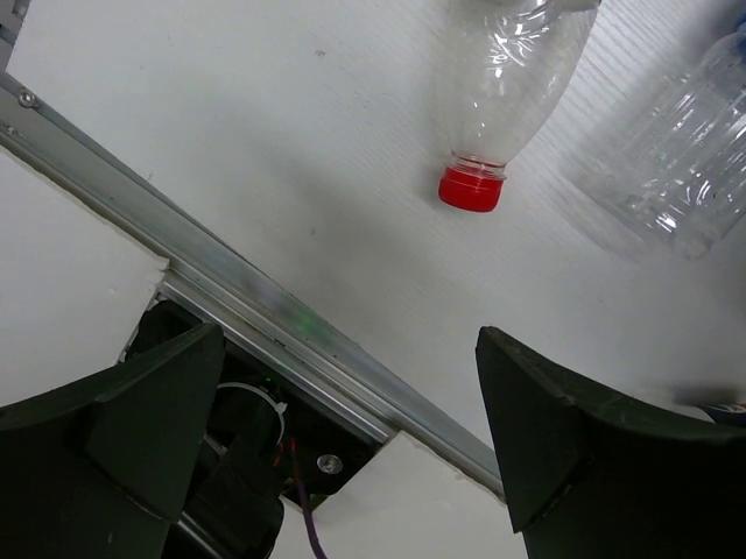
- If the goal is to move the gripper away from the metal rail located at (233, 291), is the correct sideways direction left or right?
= right
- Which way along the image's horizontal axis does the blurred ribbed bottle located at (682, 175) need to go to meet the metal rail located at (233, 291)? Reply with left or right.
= left
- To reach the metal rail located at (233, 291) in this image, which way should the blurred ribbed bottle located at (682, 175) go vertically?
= down
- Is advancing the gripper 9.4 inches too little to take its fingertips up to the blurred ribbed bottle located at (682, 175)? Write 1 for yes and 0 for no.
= 0
